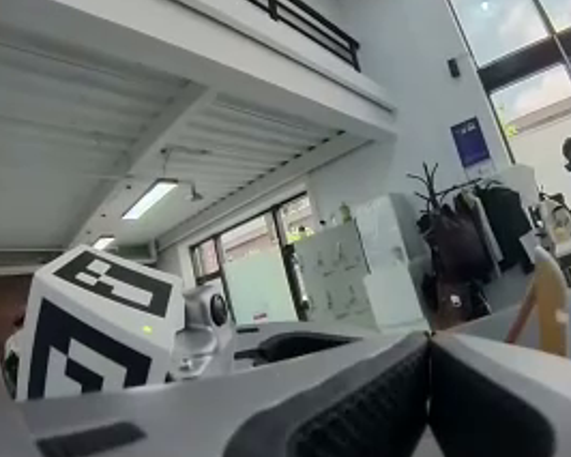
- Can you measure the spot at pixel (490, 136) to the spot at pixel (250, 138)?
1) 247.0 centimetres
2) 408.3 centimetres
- 1
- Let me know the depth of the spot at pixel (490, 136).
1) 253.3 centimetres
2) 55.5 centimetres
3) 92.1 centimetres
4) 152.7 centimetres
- 1
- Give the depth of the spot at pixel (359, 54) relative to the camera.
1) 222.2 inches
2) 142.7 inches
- 2
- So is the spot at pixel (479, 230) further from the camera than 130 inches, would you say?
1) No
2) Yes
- 1
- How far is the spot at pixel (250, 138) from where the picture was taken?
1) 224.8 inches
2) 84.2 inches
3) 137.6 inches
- 3
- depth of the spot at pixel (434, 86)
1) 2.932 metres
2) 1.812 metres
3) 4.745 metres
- 1
